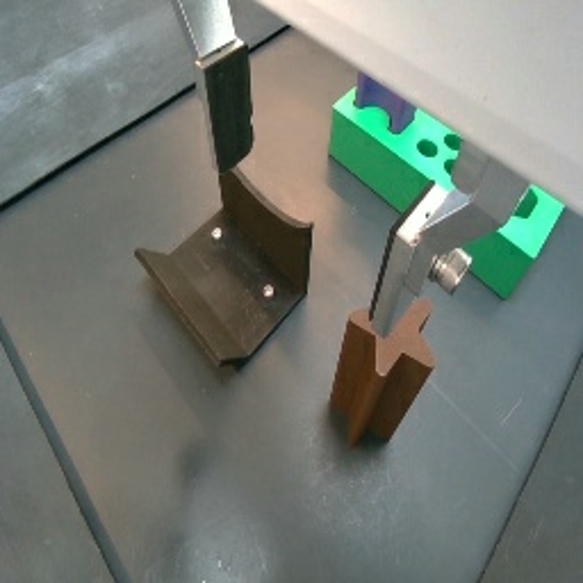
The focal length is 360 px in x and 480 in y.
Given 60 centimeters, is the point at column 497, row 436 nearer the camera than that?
Yes.

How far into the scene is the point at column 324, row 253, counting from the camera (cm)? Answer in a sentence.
Looking through the camera, the point at column 324, row 253 is about 36.5 centimeters away.

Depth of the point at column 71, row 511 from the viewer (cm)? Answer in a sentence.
The distance between the lens and the point at column 71, row 511 is 24.6 centimeters.

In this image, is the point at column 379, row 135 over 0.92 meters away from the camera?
No.

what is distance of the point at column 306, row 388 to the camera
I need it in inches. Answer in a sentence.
The point at column 306, row 388 has a depth from the camera of 11.9 inches.

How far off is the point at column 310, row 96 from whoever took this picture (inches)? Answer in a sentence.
Seen from the camera, the point at column 310, row 96 lies at a depth of 19.0 inches.

